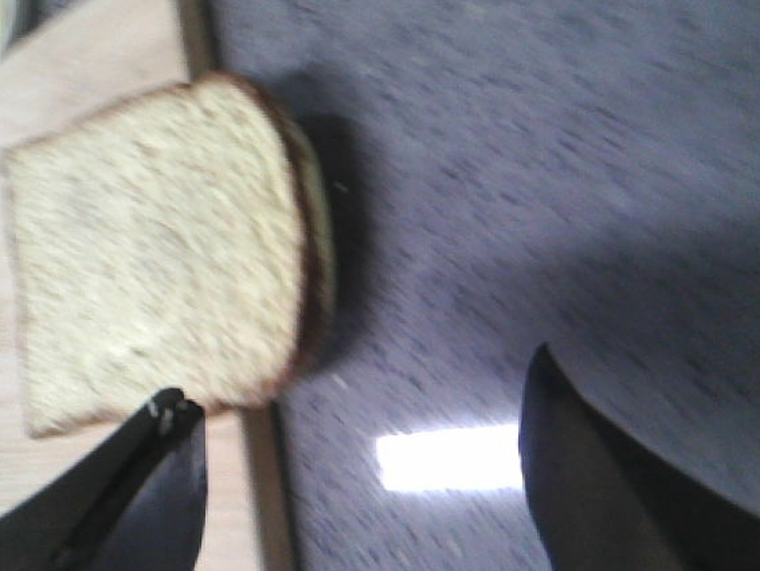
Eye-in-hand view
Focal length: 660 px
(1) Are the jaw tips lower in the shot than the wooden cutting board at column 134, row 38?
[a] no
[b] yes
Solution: b
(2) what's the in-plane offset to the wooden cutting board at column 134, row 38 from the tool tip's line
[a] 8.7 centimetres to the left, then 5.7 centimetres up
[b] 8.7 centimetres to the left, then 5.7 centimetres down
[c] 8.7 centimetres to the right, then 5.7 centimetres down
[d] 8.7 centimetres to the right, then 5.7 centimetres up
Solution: a
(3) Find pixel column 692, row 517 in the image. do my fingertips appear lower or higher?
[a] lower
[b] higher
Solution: b
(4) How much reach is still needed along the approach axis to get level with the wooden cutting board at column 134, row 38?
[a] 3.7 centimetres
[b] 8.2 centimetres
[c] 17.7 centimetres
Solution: c
